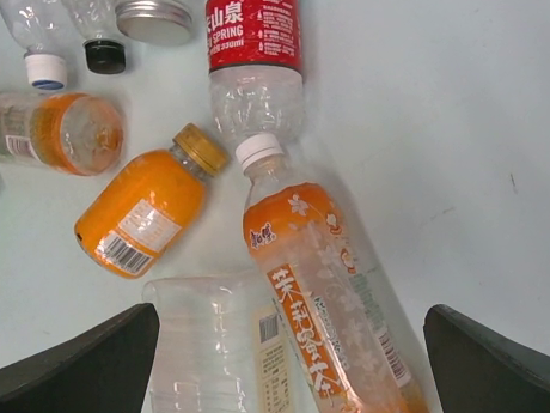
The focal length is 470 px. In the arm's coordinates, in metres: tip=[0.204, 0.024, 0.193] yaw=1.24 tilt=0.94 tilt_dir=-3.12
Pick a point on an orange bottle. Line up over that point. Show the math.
Orange bottle: at (146, 208)
Going straight down, the gripper lands at: (407, 278)
Error right in the image ≈ -0.164 m
Error up in the image ≈ 0.048 m
Image right, in the arm's axes = (cos(yaw), sin(yaw)) = (cos(1.24), sin(1.24)) = (0.325, 0.946)
Image up, in the arm's axes = (-sin(yaw), cos(yaw)) = (-0.946, 0.325)
Move = error right × image right + error up × image up = -0.164 × (0.325, 0.946) + 0.048 × (-0.946, 0.325) = (-0.099, -0.140) m
New position = tip + move = (0.204, 0.024) + (-0.099, -0.140) = (0.105, -0.116) m
Distance to move = √((-0.099)² + (-0.140)²) = 0.171 m
Lined up to begin with (within 0.02 m)? 0.171 ≥ 0.02, so no
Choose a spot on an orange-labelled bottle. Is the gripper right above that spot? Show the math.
Orange-labelled bottle: at (66, 132)
Going straight down, the gripper lands at: (407, 278)
Error right in the image ≈ -0.239 m
Error up in the image ≈ 0.107 m
Image right, in the arm's axes = (cos(yaw), sin(yaw)) = (cos(1.24), sin(1.24)) = (0.325, 0.946)
Image up, in the arm's axes = (-sin(yaw), cos(yaw)) = (-0.946, 0.325)
Move = error right × image right + error up × image up = -0.239 × (0.325, 0.946) + 0.107 × (-0.946, 0.325) = (-0.179, -0.191) m
New position = tip + move = (0.204, 0.024) + (-0.179, -0.191) = (0.025, -0.167) m
Distance to move = √((-0.179)² + (-0.191)²) = 0.262 m
Lined up (within 0.02 m)? 0.262 ≥ 0.02, so no
